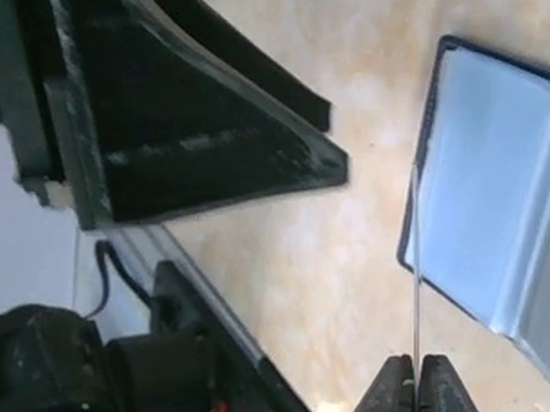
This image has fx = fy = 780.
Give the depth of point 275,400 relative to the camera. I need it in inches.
Roughly 18.6 in.
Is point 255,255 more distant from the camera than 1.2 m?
No.
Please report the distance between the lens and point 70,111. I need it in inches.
Roughly 9.6 in.
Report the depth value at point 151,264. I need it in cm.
Roughly 64.5 cm.
